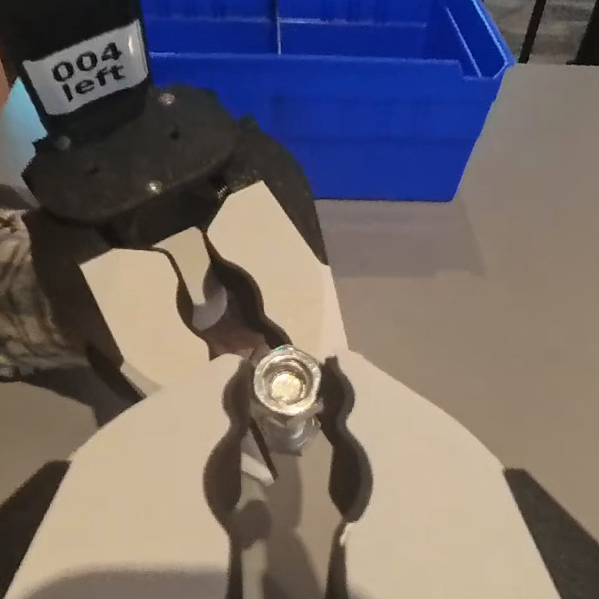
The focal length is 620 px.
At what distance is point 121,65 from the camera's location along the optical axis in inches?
8.94

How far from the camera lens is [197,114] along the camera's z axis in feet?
0.763

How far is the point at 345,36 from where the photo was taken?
0.591m

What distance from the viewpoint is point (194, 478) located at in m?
0.087

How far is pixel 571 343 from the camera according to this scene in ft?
1.235

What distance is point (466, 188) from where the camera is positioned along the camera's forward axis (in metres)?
0.500

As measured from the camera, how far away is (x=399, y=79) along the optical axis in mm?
410

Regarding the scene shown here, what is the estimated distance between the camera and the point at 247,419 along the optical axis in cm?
12.1
